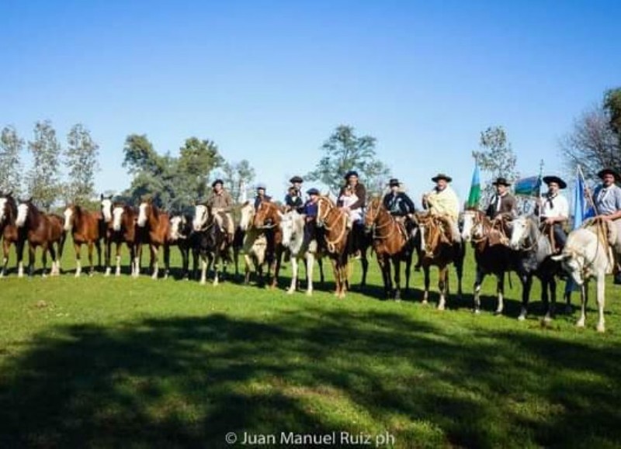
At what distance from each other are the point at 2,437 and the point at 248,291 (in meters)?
10.9

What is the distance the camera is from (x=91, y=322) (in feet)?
38.7

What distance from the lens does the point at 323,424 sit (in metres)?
6.25

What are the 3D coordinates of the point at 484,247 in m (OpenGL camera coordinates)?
(4.25, -0.57, -14.02)

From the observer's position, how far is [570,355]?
9.20 metres

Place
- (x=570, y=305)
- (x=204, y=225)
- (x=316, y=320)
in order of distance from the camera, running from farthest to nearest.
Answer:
(x=204, y=225) > (x=570, y=305) > (x=316, y=320)

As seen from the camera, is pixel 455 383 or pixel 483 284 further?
pixel 483 284

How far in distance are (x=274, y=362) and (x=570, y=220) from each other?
1202 centimetres

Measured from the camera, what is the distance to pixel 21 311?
13055 mm

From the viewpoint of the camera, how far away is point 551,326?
39.3 feet

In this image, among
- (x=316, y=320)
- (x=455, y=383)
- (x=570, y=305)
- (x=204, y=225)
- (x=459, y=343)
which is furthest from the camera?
(x=204, y=225)

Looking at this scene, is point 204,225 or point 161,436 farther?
point 204,225

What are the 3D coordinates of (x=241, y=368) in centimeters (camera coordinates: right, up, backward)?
(-100, -209, -834)

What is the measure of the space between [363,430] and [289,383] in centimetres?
178

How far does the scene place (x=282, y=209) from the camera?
60.1 ft

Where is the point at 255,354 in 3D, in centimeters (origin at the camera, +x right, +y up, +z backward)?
(-88, -209, -923)

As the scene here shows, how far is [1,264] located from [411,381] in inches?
910

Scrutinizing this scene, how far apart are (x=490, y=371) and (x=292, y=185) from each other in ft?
36.9

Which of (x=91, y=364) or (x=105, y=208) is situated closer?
(x=91, y=364)

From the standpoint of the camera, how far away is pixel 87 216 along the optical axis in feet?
71.4

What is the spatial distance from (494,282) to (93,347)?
15.9 metres

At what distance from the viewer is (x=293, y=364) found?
8.62 m

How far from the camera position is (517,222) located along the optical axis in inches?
496
